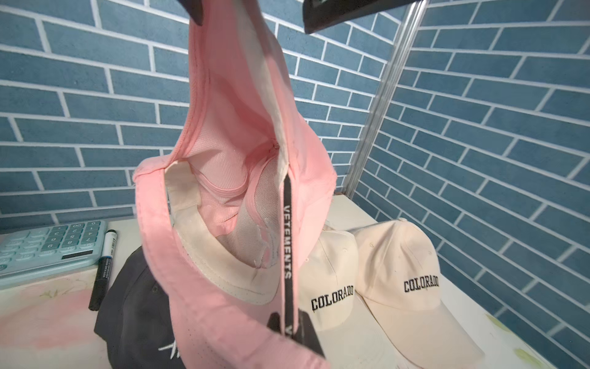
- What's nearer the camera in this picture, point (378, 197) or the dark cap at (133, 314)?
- the dark cap at (133, 314)
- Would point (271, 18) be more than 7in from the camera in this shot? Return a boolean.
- true
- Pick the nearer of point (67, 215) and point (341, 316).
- point (341, 316)
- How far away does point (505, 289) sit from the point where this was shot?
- 17.0in
